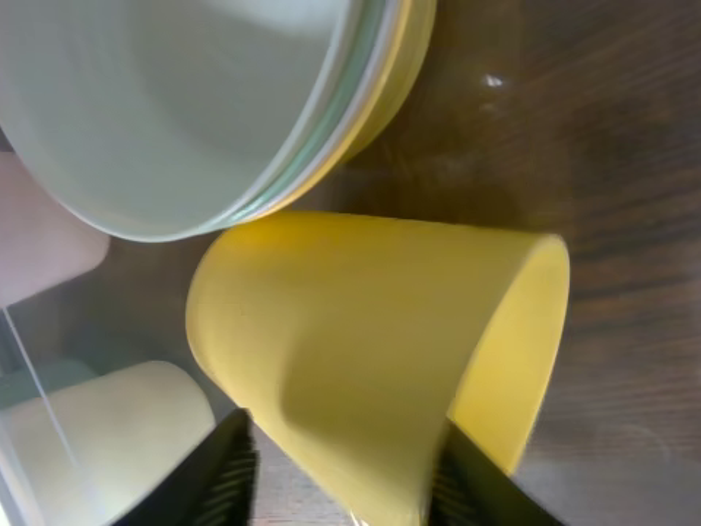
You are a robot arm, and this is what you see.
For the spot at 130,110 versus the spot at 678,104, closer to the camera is the spot at 678,104.
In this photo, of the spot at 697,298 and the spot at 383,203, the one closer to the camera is the spot at 697,298.
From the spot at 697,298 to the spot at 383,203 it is 89 mm.
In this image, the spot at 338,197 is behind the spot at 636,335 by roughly 35 mm.
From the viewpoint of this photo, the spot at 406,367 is 80 mm away.
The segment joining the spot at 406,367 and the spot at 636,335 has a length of 83 mm.
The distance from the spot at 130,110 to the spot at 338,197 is 70 mm.
